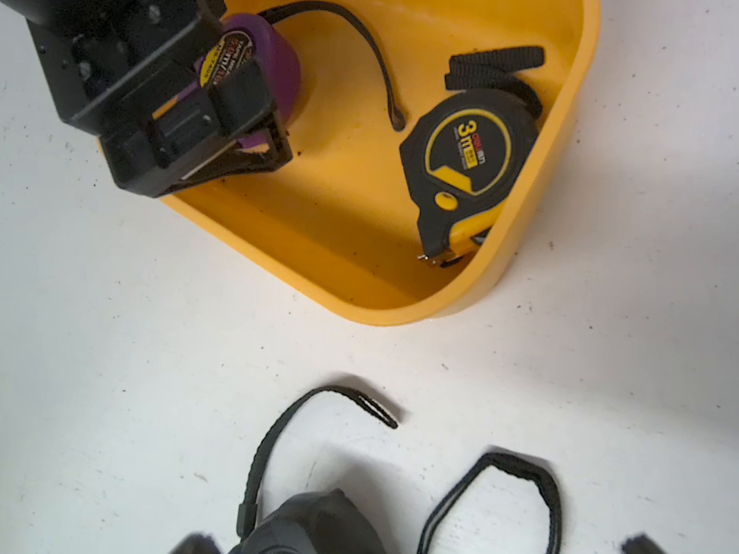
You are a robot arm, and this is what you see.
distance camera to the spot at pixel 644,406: 20.4 cm.
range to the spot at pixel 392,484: 24.4 cm.
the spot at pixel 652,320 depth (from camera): 20.8 cm.
